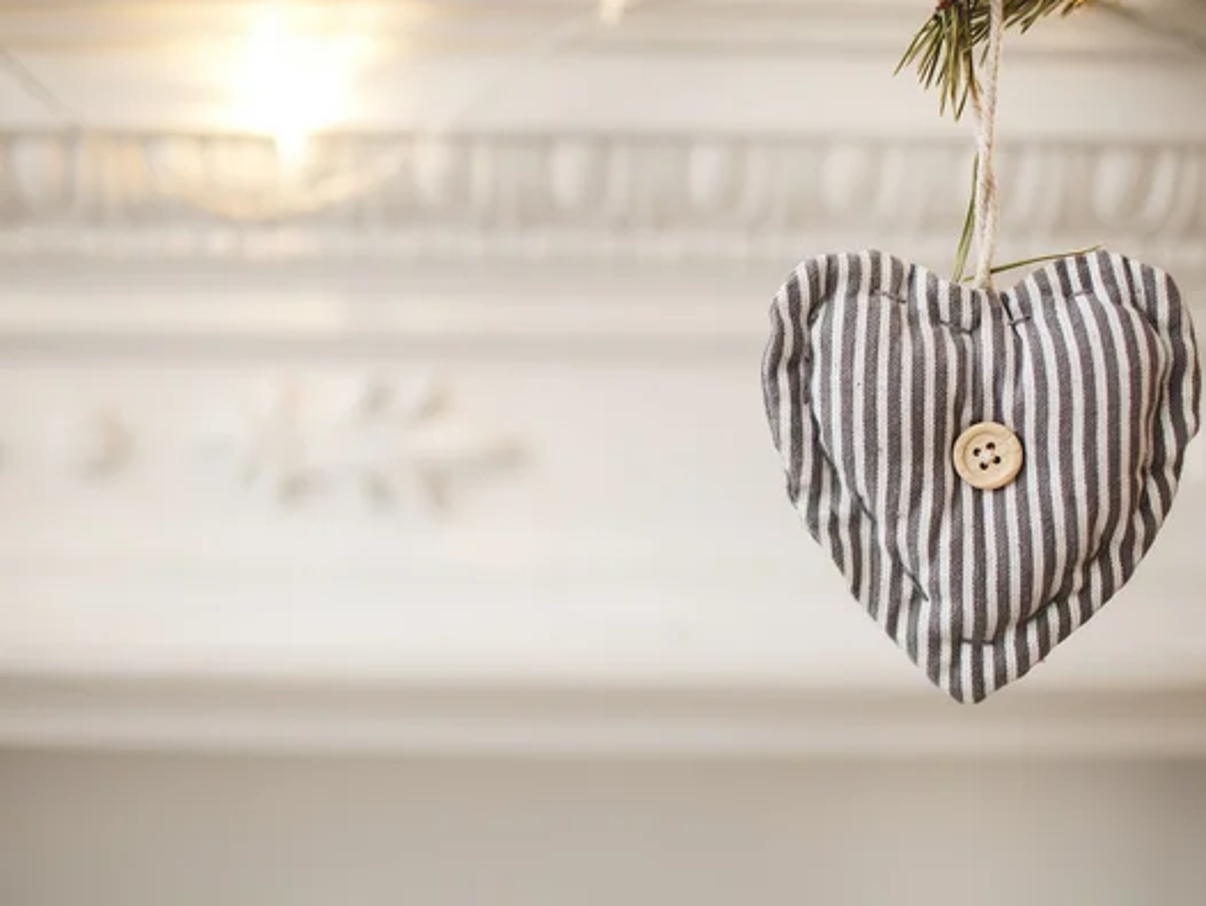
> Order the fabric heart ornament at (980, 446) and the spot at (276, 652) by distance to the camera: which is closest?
fabric heart ornament at (980, 446)
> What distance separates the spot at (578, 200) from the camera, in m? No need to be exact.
0.64
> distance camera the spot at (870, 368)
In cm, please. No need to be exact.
43
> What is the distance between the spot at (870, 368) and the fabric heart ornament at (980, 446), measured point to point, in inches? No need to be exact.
1
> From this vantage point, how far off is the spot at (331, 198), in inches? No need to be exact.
25
